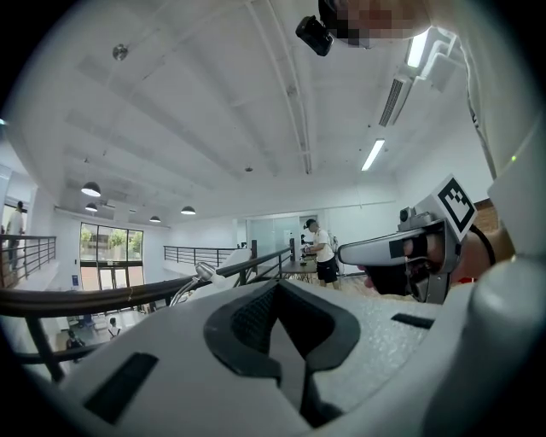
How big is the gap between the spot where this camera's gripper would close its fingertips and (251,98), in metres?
2.85

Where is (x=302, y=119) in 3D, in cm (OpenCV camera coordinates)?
(53.8, -185.9, 206.3)

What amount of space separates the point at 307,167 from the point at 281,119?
192.7cm

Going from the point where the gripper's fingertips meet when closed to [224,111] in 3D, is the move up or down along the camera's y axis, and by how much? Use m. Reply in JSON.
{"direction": "up", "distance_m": 2.124}

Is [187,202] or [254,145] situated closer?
[254,145]

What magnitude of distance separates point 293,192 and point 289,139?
187.0cm

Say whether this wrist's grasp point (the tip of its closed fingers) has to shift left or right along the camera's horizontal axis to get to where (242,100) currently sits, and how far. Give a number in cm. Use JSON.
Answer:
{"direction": "left", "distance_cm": 58.5}

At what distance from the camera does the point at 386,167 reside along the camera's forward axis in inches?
130.36

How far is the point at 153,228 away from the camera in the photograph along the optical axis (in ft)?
19.42

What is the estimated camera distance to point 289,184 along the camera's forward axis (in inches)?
178.42

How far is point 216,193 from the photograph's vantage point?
18.139 feet

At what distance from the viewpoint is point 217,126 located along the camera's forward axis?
2453mm

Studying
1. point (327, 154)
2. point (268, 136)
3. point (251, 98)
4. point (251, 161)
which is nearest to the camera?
point (251, 98)

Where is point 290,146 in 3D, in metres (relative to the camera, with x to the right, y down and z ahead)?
(0.451, -1.959, 3.239)

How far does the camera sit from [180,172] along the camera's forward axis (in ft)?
12.81

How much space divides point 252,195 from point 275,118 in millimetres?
3054

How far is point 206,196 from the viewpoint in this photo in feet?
18.64

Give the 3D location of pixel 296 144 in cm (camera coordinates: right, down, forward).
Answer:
(60.6, -197.9, 317.1)

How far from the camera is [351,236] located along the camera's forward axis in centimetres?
369.9

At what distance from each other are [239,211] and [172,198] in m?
3.77

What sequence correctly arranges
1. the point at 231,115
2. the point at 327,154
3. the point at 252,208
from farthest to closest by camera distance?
the point at 252,208 → the point at 327,154 → the point at 231,115

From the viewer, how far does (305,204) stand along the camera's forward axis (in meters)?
4.28

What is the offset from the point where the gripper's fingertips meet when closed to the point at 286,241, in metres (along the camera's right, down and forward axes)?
(0.555, 1.054, 5.714)

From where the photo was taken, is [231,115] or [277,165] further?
[277,165]

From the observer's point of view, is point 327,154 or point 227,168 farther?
point 227,168

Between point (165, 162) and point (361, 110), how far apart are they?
5426 millimetres

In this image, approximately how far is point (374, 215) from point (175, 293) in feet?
15.74
